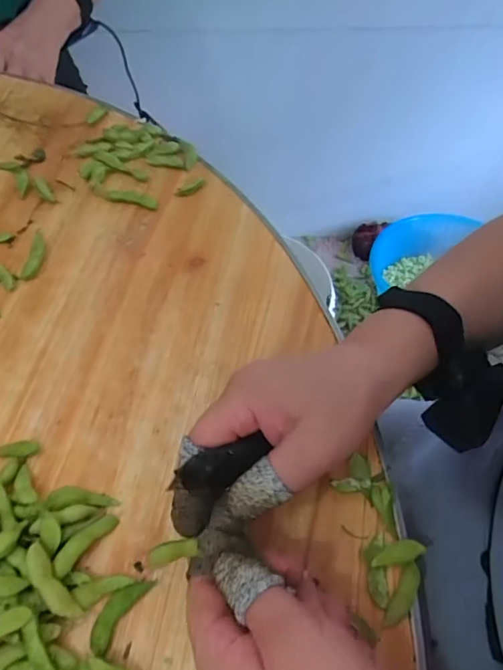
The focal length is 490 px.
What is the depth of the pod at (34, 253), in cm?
43.3
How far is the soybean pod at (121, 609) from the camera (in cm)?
27.6
